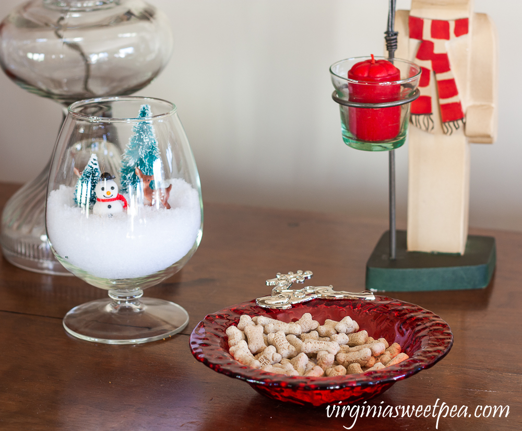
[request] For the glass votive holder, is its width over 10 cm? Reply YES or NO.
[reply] NO
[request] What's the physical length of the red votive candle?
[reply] 6.4 cm
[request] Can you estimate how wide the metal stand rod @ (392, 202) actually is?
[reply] 0.4 cm
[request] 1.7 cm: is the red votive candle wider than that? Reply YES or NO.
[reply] YES
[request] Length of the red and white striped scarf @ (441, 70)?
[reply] 8.9 cm
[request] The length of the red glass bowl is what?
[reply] 15.9 cm
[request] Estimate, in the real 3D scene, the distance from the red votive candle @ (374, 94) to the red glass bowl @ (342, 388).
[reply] 23.7 cm
